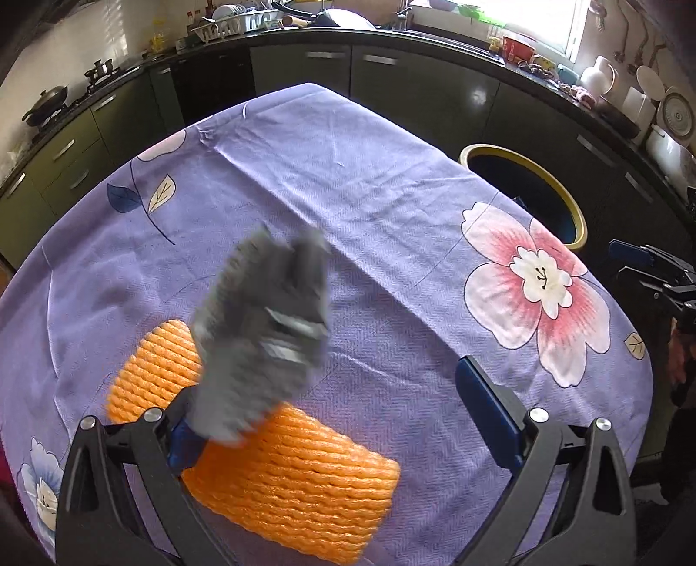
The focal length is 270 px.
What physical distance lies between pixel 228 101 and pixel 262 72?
0.26 metres

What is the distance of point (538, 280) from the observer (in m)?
0.17

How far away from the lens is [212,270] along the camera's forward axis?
0.16 metres

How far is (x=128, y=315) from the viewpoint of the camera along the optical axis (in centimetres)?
13.8

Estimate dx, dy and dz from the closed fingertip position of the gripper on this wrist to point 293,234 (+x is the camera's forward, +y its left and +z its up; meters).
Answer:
(0.044, 0.035, 0.068)

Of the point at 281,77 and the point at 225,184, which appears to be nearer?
the point at 225,184

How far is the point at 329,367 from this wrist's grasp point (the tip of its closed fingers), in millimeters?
10

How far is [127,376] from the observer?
0.09 meters

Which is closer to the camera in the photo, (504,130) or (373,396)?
(373,396)

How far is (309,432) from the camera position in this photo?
9.3 centimetres

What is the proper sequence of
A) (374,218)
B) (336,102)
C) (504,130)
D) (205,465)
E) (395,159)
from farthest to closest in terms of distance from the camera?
(504,130) → (336,102) → (395,159) → (374,218) → (205,465)

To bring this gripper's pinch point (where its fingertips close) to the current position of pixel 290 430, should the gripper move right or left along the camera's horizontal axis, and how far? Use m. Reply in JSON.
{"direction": "left", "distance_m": 0.021}

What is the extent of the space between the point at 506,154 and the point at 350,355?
443 millimetres

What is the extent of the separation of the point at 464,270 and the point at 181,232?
0.21 meters

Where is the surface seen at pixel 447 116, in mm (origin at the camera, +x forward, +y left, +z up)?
(573, -272, 449)

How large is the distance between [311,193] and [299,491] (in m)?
0.19

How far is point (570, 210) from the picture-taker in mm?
312

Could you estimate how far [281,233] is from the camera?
0.18 m

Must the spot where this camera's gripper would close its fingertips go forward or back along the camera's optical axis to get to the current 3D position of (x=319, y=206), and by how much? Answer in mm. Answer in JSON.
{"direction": "forward", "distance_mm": 60}

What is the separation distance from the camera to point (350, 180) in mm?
208

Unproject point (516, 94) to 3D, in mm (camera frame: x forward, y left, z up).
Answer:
(417, -409, 456)

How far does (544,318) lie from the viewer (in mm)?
147

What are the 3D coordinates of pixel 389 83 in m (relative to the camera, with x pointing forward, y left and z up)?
(0.573, -0.119, 0.551)

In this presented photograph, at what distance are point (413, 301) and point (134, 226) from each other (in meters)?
0.24

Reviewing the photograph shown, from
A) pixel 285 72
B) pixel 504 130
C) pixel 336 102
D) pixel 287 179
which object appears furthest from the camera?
pixel 285 72

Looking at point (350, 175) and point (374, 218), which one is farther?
point (350, 175)
